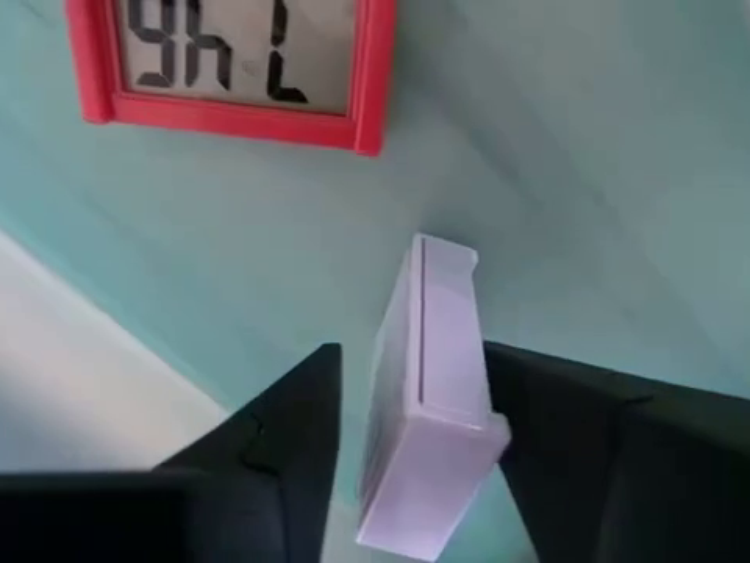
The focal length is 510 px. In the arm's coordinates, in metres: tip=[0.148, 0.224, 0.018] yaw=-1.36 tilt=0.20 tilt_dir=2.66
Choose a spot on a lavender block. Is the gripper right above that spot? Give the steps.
Lavender block: at (424, 391)
Spot straight below the gripper: (415, 366)
Gap right in the picture ≈ 0.002 m
Gap up in the picture ≈ 0.012 m (measured in the arm's xy plane; from this camera angle, the point appears below the landing spot)
Picture right, in the arm's axes = (cos(yaw), sin(yaw)) = (cos(-1.36), sin(-1.36)) = (0.209, -0.978)
Picture up, in the arm's axes = (-sin(yaw), cos(yaw)) = (0.978, 0.209)
Move = gap right * picture right + gap up * picture up = 0.002 * (0.209, -0.978) + 0.012 * (0.978, 0.209) = (0.012, 0.001) m
New position = tip + move = (0.148, 0.224) + (0.012, 0.001) = (0.160, 0.225) m
Distance to move = sqrt(0.012^2 + 0.001^2) = 0.012 m
Lined up (within 0.02 m)? 0.012 < 0.02, so yes
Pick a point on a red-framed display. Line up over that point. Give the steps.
Red-framed display: at (236, 71)
Spot straight below the gripper: (415, 366)
Gap right in the picture ≈ -0.039 m
Gap up in the picture ≈ 0.056 m
Picture right, in the arm's axes = (cos(yaw), sin(yaw)) = (cos(-1.36), sin(-1.36)) = (0.209, -0.978)
Picture up, in the arm's axes = (-sin(yaw), cos(yaw)) = (0.978, 0.209)
Move = gap right * picture right + gap up * picture up = -0.039 * (0.209, -0.978) + 0.056 * (0.978, 0.209) = (0.047, 0.050) m
New position = tip + move = (0.148, 0.224) + (0.047, 0.050) = (0.195, 0.274) m
Distance to move = sqrt(0.047^2 + 0.050^2) = 0.069 m
Lined up before the move (within 0.02 m)? 0.069 >= 0.02, so no
